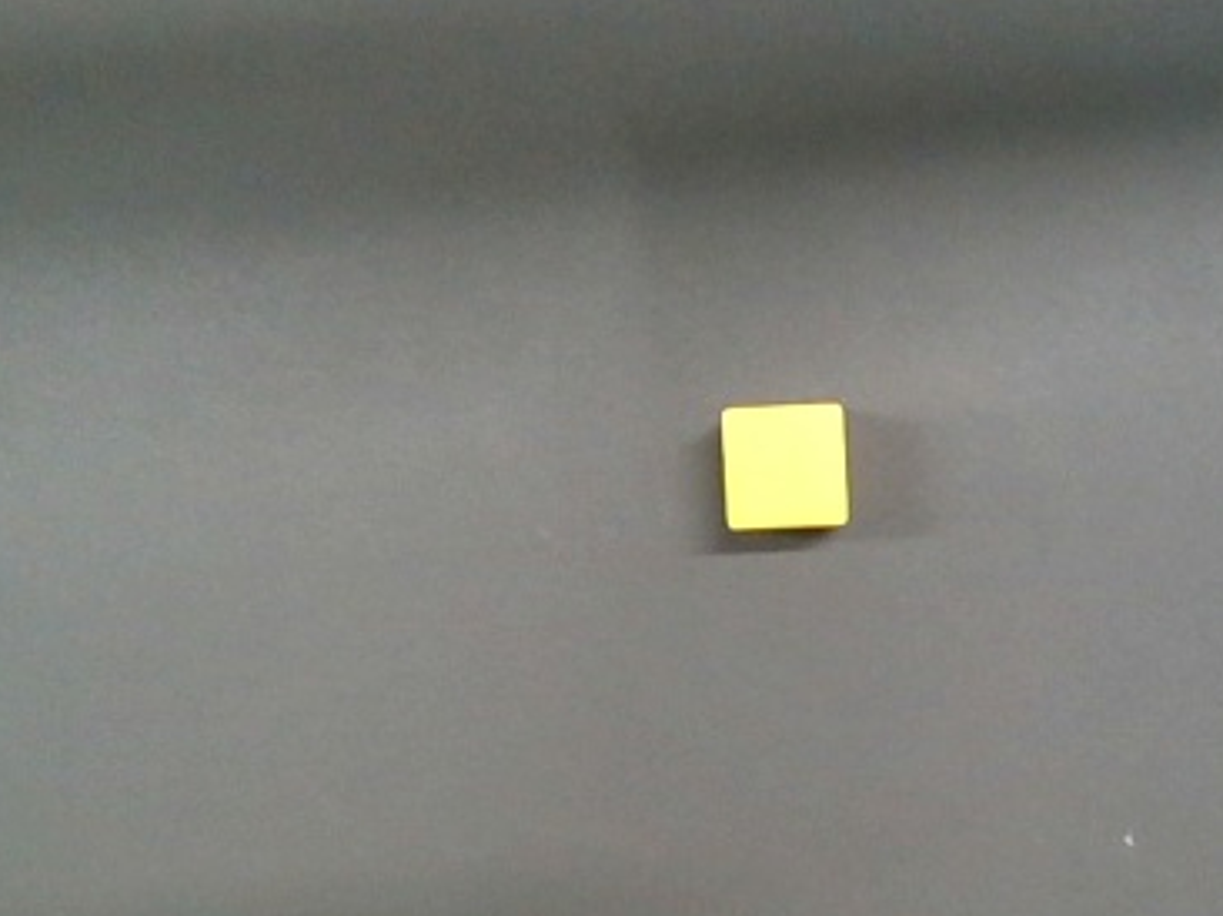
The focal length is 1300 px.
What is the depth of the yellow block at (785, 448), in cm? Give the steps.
True size ≈ 5.0 cm
Edge pixels: (783, 404), (789, 528)
Size in pixels = sqrt((789 - 783)^2 + (528 - 404)^2) = 124 px
Depth = focal length * true size / size in pixels = 1300 * 5.0 / 124 = 52.4 cm
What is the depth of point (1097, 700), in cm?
58.6
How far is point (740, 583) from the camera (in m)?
0.589
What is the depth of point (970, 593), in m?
0.583
